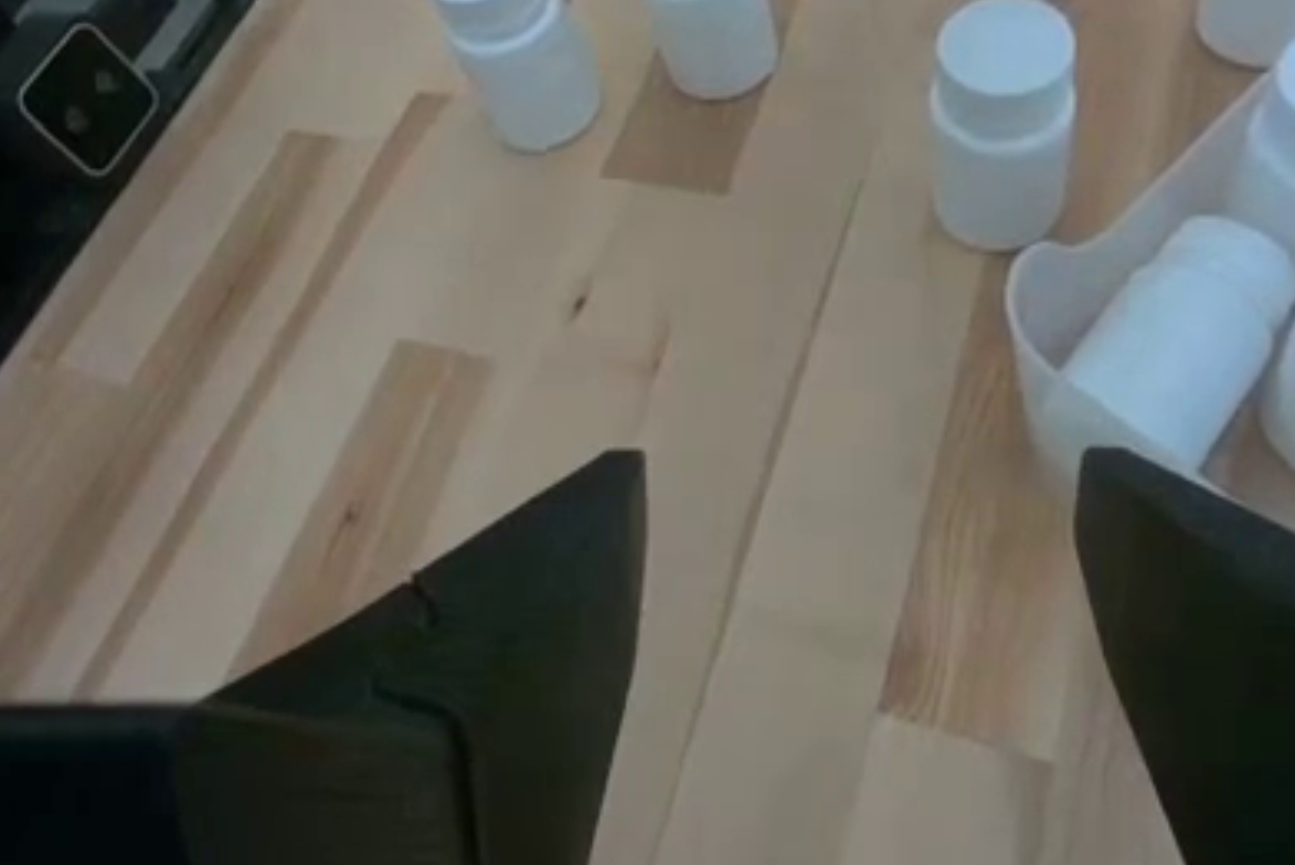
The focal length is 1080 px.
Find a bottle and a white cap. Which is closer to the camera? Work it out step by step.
Bottle: pixel (528, 54), depth ≈ 34.6 cm
White cap: pixel (1005, 44), depth ≈ 28.3 cm
Comparison: 28.3 < 34.6
Closer to the camera: white cap
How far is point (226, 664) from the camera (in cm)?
30.0
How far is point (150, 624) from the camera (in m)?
0.309
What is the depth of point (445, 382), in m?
0.337
